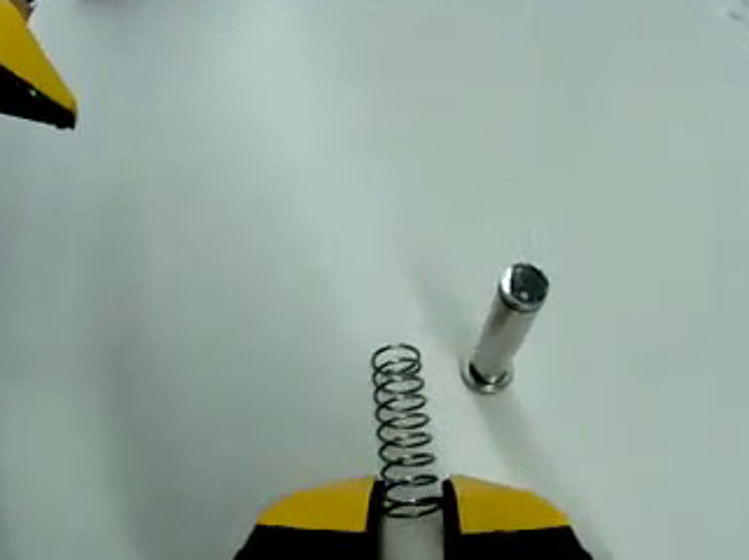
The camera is one hundred fifty-two millimetres above the work surface.
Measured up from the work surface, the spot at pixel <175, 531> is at zero millimetres.
